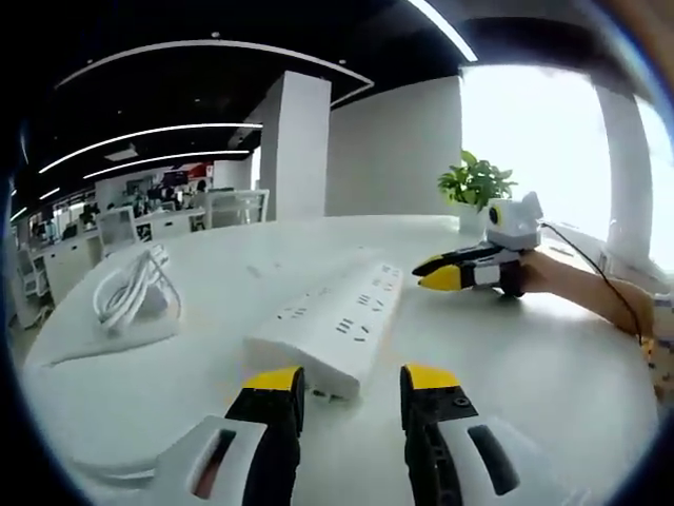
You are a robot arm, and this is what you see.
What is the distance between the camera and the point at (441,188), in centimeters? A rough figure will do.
91 centimeters

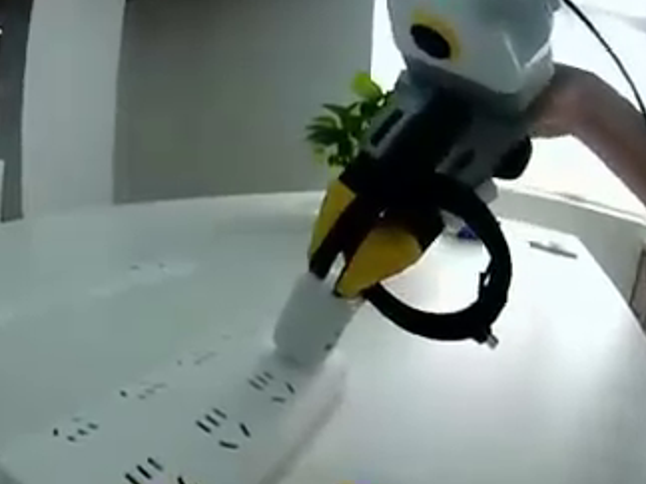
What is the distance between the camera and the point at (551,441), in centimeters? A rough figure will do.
23 centimeters

